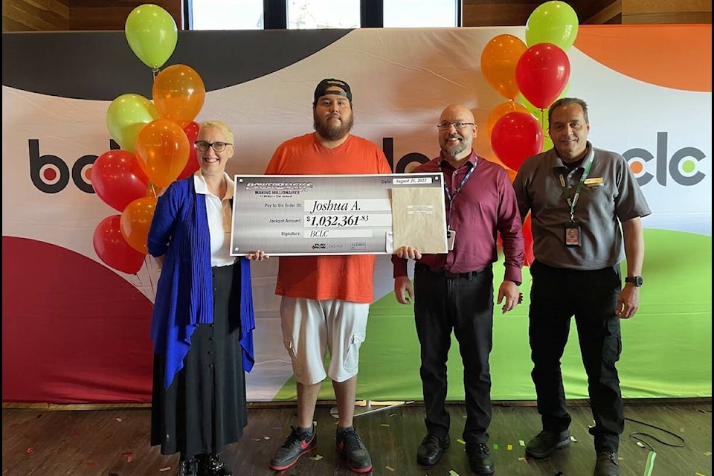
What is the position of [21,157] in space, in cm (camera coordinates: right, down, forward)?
(-189, -45, 285)

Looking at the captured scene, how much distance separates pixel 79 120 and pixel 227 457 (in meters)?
1.98

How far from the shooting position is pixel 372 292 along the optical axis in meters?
2.30

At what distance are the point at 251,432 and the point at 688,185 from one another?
9.11 ft

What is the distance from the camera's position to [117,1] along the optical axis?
3885 mm

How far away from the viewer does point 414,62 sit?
279 cm

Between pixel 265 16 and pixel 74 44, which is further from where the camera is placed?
pixel 265 16

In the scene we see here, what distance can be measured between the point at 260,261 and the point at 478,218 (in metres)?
1.32

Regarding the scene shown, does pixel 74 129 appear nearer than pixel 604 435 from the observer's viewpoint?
No

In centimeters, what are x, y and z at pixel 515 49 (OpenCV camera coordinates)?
(80, -94, 253)

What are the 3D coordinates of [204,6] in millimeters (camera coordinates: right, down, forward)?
(-1219, -1848, 4035)

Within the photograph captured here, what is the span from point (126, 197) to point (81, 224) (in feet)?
2.06

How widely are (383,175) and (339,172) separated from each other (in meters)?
0.20

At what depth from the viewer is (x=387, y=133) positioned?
9.26 ft

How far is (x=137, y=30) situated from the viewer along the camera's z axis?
94.2 inches

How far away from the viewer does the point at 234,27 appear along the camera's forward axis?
404 cm

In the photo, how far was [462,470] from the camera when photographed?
2.28 m

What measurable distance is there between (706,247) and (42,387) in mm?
3919

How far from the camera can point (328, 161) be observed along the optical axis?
2.24 meters

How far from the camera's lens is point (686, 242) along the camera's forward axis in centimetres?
287

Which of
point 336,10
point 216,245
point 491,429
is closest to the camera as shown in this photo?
point 216,245

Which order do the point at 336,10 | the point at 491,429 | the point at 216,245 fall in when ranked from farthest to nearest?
1. the point at 336,10
2. the point at 491,429
3. the point at 216,245

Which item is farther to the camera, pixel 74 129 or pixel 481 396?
pixel 74 129
